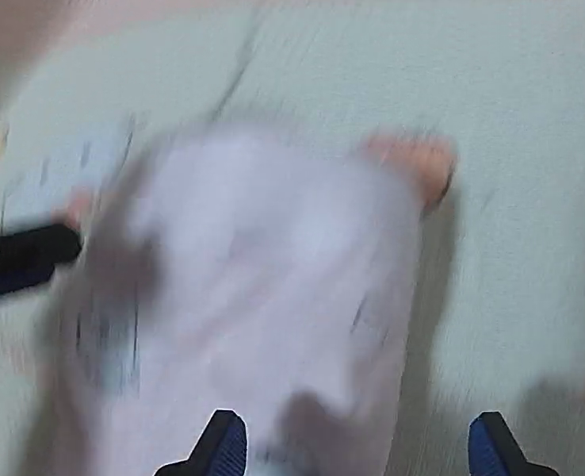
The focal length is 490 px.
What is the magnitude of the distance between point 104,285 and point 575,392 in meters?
0.190

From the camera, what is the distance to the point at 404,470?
0.145 meters

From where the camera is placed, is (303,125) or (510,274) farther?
(303,125)

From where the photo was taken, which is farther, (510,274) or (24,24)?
(24,24)

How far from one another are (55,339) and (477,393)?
214 millimetres

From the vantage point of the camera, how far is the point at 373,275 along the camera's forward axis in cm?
15.7

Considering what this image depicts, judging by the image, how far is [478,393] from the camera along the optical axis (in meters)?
0.150

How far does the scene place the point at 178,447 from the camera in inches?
6.20

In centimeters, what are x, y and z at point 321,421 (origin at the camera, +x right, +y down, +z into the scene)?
(0.8, 5.5, 14.1)

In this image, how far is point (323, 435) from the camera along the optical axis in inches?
5.46

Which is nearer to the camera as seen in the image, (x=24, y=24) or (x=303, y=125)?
(x=303, y=125)

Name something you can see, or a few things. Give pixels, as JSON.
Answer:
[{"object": "pink garment", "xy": [245, 320]}]

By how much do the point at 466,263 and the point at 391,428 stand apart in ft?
0.236

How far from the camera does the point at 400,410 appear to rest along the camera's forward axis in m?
0.157

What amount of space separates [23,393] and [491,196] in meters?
0.258

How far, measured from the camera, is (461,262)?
180 mm

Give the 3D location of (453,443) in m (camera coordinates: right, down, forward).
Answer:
(0.053, 0.067, 0.144)

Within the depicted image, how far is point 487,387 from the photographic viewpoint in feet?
0.493
